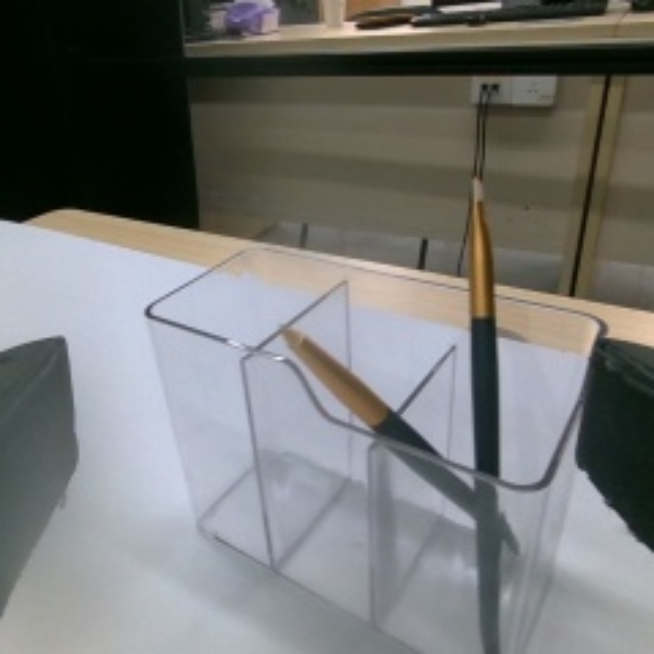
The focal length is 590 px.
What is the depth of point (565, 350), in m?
0.168
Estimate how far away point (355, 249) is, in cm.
210.4
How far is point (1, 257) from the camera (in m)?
0.529
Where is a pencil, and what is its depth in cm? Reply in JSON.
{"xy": [486, 369], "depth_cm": 17.0}
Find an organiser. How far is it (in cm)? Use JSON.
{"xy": [312, 497], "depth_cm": 18.0}
